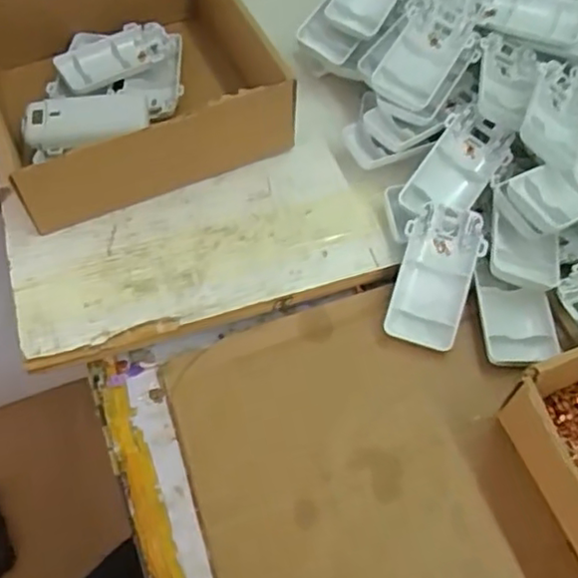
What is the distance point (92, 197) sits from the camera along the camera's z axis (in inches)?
17.99

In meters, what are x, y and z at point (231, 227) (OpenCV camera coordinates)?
(-0.042, -0.045, 0.469)

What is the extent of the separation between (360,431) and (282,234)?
0.148 metres

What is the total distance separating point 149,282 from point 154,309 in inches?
0.90

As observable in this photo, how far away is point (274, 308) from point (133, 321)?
9.6 cm

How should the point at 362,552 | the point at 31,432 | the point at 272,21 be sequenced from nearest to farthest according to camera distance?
the point at 362,552
the point at 272,21
the point at 31,432

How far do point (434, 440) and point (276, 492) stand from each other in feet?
0.334

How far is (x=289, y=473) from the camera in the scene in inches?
15.76

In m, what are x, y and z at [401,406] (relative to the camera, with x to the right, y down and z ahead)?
(0.071, 0.074, 0.419)

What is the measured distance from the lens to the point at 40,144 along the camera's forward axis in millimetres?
480

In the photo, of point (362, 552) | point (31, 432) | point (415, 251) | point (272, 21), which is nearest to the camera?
point (362, 552)

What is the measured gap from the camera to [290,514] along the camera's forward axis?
0.388m

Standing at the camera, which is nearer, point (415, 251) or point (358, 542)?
point (358, 542)

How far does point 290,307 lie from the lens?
45.6 cm

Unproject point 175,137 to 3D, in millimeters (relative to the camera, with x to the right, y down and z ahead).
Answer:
(-78, -105, 443)

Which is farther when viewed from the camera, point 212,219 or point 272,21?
point 272,21

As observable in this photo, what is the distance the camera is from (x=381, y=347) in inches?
17.16

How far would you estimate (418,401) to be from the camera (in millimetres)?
420

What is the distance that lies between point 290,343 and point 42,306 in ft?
0.554

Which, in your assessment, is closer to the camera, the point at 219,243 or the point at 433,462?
the point at 433,462

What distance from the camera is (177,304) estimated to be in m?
0.437

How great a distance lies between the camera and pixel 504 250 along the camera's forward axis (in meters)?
0.431

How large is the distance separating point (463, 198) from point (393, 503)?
8.37 inches
